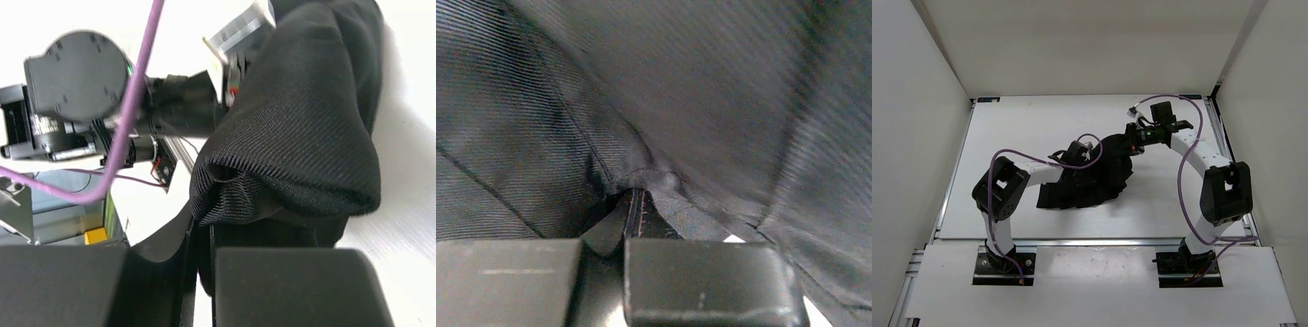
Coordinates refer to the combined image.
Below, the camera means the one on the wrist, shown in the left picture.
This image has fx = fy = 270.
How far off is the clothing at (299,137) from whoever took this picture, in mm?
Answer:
~83 mm
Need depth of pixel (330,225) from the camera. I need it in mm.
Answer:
~199 mm
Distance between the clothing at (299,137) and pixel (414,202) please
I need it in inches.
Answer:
~7.5 in
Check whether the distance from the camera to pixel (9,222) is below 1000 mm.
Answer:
yes
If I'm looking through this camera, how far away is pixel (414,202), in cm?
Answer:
~21.3 cm
